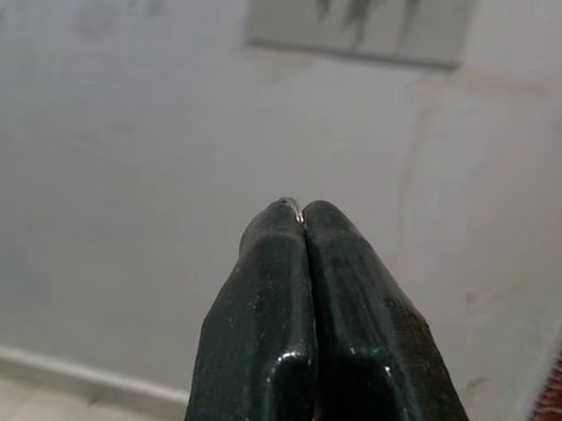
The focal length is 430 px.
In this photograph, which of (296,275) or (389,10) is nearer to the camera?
(296,275)

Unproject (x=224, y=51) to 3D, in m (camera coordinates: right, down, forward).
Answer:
(-0.084, -0.236, 0.627)

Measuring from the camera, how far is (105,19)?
0.652m

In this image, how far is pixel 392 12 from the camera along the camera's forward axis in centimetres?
55.9

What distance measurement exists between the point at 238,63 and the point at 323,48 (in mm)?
128

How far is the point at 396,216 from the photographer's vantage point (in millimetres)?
684

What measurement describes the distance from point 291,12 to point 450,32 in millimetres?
212

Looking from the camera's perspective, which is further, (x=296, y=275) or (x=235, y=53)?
(x=235, y=53)

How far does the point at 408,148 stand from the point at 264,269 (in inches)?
23.96

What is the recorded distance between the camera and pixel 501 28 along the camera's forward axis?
0.551 m

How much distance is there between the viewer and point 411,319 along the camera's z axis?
0.065m

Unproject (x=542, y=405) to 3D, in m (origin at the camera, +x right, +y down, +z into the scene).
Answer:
(0.461, 0.345, 0.787)

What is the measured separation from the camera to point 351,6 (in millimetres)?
565

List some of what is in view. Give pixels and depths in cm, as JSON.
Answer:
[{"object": "hook board", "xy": [362, 1], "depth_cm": 55.9}]

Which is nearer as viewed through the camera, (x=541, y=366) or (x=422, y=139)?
(x=422, y=139)

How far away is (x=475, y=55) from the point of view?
22.38 inches

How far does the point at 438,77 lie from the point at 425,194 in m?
0.174

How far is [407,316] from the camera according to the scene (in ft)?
0.215
